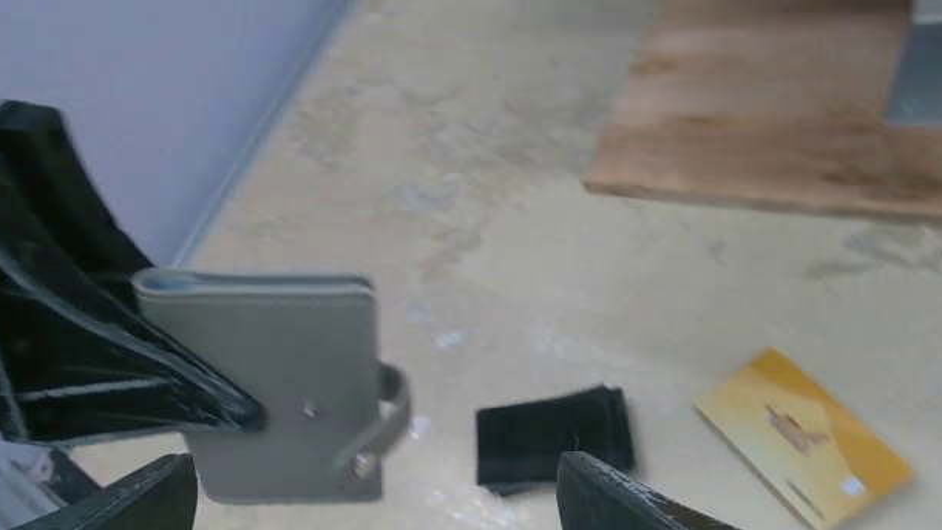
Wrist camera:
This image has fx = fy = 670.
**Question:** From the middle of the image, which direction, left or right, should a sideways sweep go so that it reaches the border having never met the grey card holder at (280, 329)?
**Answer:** right

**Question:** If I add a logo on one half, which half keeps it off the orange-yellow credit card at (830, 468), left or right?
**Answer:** left

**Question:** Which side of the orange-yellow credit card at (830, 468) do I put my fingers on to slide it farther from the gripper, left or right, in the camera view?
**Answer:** left

